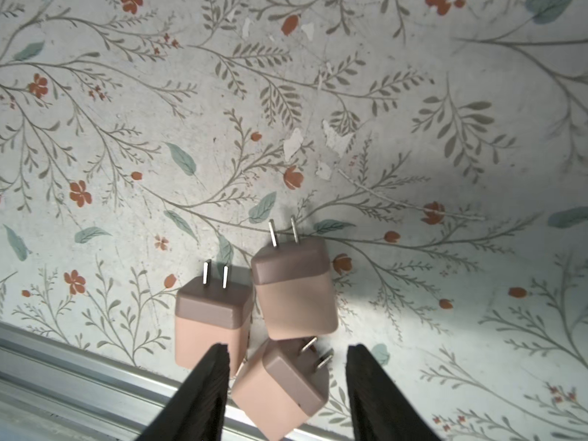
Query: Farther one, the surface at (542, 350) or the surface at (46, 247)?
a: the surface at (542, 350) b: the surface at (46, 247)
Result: b: the surface at (46, 247)
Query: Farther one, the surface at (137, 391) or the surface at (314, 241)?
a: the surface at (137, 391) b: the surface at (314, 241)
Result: a: the surface at (137, 391)
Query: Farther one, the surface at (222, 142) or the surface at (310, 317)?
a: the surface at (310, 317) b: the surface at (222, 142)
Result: b: the surface at (222, 142)
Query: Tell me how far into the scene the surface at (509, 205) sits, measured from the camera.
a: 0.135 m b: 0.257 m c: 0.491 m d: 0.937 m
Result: a: 0.135 m
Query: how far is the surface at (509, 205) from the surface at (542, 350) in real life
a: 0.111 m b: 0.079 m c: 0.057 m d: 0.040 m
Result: b: 0.079 m
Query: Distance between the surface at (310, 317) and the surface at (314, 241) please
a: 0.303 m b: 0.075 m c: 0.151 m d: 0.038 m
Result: d: 0.038 m
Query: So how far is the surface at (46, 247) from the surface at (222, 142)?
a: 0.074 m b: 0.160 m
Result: b: 0.160 m
